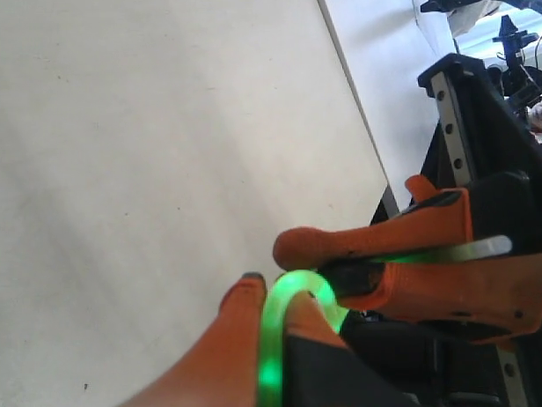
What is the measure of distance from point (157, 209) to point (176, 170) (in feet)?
0.141

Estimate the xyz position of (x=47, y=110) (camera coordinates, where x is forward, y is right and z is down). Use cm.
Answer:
(28.1, -14.5, -6.1)

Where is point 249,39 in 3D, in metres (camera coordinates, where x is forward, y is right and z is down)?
(0.507, -0.026, -0.194)

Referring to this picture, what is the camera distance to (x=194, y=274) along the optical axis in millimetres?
348

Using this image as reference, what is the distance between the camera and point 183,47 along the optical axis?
1.334 feet

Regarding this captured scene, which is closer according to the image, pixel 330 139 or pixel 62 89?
pixel 62 89

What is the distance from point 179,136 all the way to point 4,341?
20.2 cm

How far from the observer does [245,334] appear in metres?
0.084

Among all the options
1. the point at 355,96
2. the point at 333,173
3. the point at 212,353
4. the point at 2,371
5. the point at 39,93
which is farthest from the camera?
the point at 355,96

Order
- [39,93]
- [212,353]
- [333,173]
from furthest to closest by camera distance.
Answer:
[333,173]
[39,93]
[212,353]

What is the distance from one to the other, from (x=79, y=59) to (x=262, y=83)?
0.780 ft

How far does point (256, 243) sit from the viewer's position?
42.2cm

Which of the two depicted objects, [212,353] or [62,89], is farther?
[62,89]

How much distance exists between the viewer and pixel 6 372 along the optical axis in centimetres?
22.9

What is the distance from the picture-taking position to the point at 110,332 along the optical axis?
0.280 m

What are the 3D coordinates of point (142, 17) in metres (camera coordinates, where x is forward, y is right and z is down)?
(0.373, -0.111, -0.162)

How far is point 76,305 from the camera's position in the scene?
0.267 metres

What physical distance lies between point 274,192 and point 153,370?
0.226 metres

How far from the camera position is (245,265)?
1.317ft

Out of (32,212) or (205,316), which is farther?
(205,316)

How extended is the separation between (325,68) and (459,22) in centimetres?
99.8

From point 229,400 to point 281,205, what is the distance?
0.411 metres

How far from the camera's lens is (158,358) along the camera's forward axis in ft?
0.998
